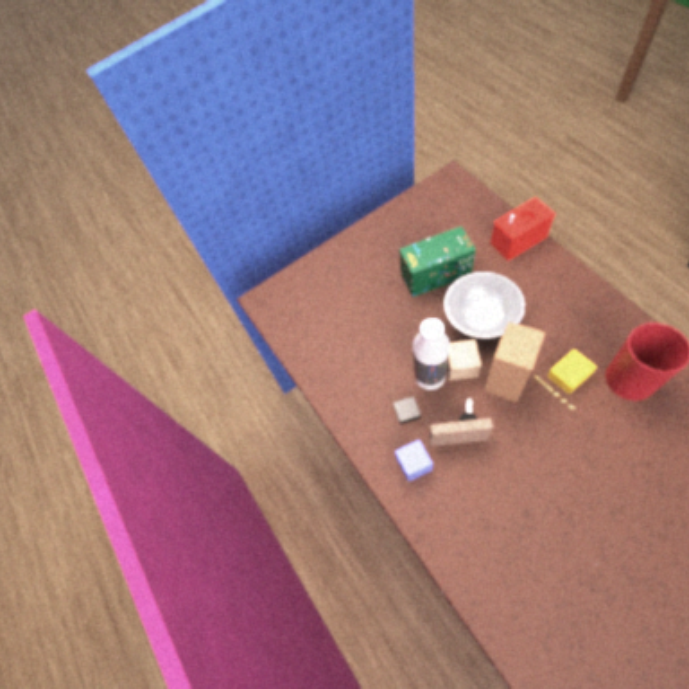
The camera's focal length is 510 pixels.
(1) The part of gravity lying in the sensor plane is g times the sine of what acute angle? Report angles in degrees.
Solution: 28
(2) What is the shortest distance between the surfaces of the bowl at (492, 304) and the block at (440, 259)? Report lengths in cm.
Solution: 2.3
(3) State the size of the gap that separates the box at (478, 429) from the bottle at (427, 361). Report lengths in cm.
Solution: 8.0
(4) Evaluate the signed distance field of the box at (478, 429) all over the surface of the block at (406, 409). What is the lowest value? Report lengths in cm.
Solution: 3.3
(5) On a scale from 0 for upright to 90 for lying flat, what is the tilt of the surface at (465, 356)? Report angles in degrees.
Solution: 89
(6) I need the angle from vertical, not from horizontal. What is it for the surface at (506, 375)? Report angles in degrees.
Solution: 0
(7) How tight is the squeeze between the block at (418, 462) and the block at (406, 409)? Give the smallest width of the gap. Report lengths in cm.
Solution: 4.4
